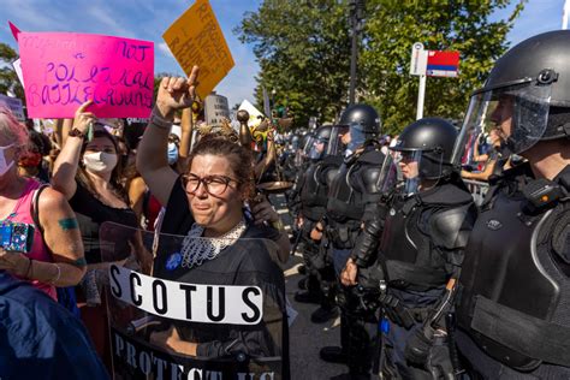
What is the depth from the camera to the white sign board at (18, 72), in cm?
293.6
